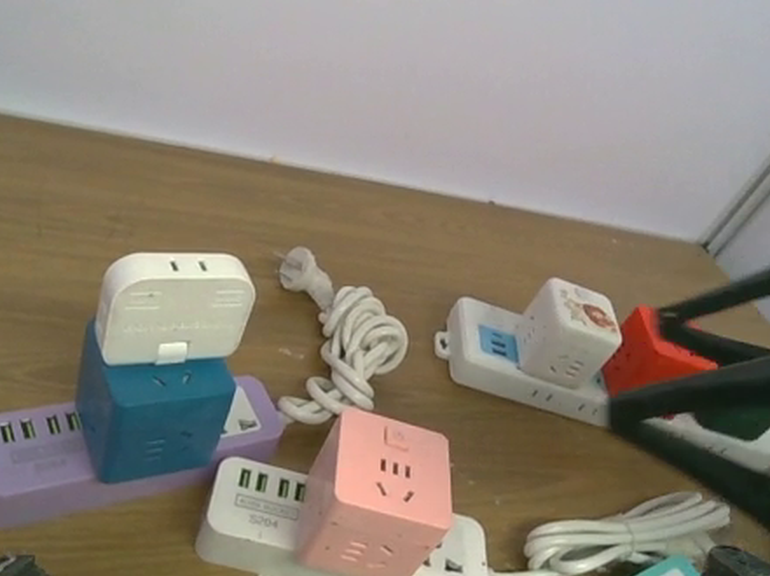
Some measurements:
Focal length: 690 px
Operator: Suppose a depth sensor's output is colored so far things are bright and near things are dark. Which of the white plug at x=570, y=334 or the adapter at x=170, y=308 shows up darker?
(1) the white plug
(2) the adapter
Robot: 2
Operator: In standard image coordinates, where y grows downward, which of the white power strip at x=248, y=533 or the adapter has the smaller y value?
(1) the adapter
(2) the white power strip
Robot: 1
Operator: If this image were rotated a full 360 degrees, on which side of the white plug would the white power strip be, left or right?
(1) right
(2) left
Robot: 2
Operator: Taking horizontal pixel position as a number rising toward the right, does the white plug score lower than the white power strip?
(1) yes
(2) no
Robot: 2
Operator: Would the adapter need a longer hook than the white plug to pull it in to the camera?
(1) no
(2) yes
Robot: 1
